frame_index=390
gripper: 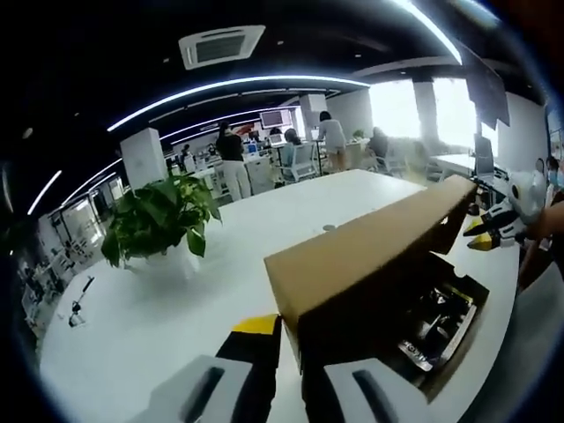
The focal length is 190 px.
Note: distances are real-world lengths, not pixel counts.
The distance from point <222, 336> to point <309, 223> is 17.8 in.
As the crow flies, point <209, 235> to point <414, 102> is 193.9 in.
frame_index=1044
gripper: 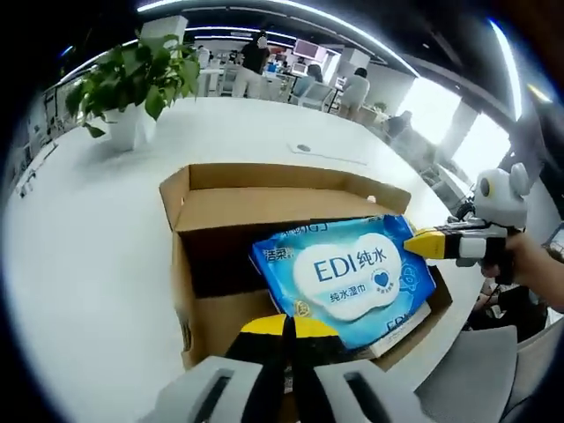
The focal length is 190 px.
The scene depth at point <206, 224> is 5.6 in.
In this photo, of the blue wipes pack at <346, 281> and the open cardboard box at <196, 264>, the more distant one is the open cardboard box.
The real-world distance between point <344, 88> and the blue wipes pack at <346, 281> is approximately 129.0 in.
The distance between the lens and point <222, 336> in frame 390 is 11.9 in.
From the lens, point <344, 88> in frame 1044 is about 89.9 in away.
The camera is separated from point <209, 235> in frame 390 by 27.1 in.
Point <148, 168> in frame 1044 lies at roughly 11.1 in from the camera.
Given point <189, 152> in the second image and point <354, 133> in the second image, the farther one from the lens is point <354, 133> in the second image.
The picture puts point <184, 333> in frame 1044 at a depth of 3.8 in.
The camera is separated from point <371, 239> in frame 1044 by 6.9 in.
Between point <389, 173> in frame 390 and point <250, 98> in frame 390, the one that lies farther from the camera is point <250, 98> in frame 390.
